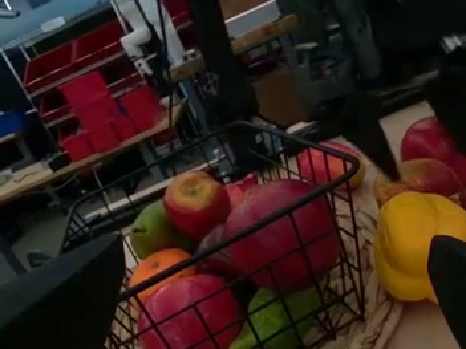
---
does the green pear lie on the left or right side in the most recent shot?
left
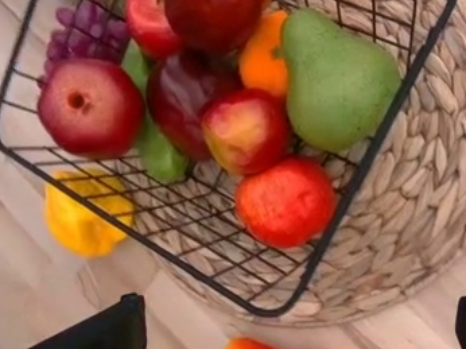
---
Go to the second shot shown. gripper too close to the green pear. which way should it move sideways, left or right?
left
